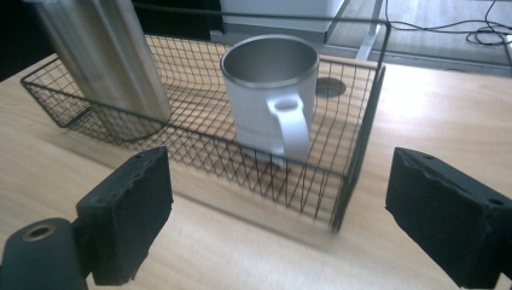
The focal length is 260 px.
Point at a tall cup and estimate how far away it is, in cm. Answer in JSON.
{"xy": [93, 27], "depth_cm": 23.5}
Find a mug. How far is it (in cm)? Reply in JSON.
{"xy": [269, 63], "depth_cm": 27.1}
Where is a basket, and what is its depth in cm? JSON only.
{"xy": [198, 119], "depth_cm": 34.3}
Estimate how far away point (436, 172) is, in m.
0.07
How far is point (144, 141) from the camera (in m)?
0.32
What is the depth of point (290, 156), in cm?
21.5
